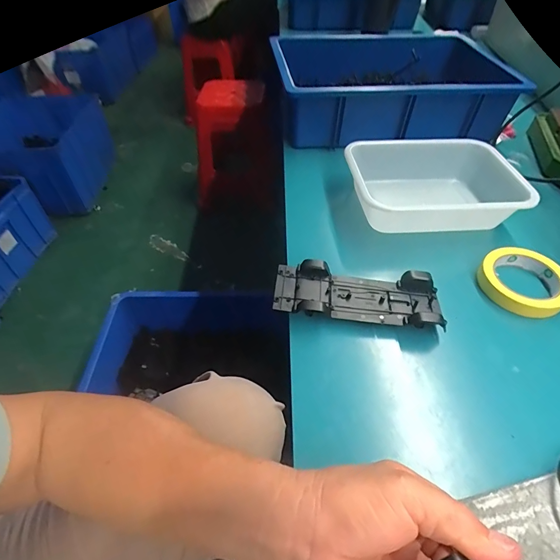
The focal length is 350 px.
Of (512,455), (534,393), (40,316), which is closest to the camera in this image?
(512,455)

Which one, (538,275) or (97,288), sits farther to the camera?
(97,288)

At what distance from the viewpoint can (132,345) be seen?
1.039 metres

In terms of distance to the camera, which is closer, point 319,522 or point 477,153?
point 319,522

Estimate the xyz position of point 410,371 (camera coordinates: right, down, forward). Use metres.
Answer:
(0.138, 0.097, 0.374)

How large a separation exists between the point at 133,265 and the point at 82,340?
328 millimetres

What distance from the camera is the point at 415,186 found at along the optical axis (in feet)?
1.991

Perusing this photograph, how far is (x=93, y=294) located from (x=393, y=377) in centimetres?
133.6

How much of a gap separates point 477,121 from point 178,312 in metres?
0.833

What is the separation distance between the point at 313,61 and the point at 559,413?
80.8 centimetres

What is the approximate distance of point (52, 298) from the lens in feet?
4.477

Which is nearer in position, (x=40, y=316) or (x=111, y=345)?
(x=111, y=345)

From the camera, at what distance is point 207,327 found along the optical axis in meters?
1.042

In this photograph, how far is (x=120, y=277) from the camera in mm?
1411

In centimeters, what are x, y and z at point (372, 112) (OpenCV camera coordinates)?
(16.3, -29.5, 62.4)

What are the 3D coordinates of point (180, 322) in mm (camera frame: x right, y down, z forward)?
(-287, 123, 1019)

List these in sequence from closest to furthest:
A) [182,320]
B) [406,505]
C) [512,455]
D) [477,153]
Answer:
[406,505] < [512,455] < [477,153] < [182,320]

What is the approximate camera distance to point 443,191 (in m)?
0.613

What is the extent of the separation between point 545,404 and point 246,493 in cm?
32.1

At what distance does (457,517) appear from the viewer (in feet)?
0.615

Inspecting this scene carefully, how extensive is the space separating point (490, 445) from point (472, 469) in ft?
0.104

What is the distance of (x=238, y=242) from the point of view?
1.328m

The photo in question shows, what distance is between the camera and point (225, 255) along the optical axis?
1355mm
